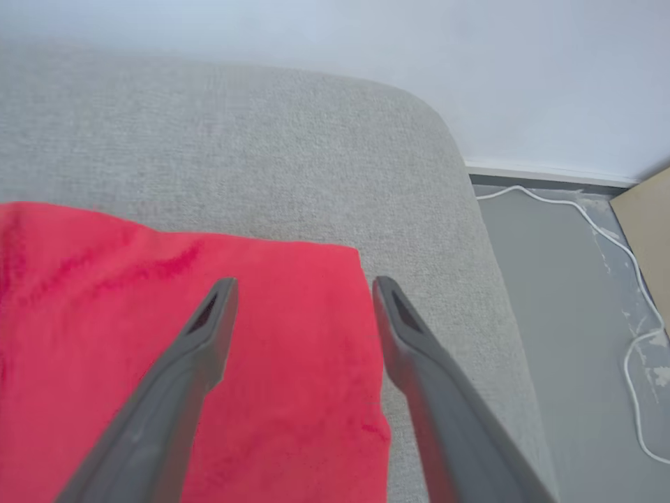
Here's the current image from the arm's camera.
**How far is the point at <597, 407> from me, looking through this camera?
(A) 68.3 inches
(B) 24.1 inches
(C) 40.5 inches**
B

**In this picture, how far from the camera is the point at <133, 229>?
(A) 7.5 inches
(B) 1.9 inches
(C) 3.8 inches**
A

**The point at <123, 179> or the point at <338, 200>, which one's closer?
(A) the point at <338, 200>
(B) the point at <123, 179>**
B

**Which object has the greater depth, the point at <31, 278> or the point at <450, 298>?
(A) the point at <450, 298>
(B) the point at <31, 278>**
A

